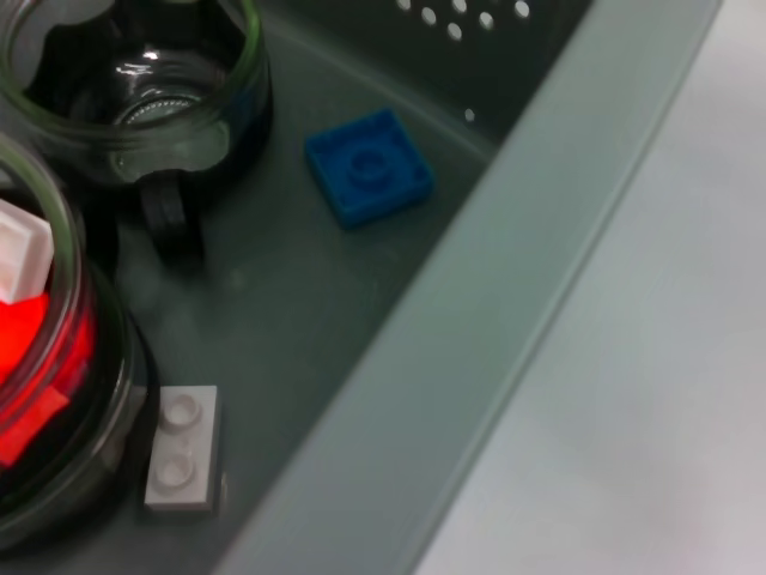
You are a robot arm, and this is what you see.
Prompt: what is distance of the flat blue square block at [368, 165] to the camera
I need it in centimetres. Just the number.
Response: 23.7

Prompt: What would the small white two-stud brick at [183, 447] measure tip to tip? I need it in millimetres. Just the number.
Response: 33

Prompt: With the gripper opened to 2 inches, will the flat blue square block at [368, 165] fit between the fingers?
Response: yes

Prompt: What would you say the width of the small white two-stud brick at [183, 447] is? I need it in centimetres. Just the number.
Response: 1.7

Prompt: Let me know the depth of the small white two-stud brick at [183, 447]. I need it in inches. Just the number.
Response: 7.6

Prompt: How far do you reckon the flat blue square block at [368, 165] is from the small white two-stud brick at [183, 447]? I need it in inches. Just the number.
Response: 4.1

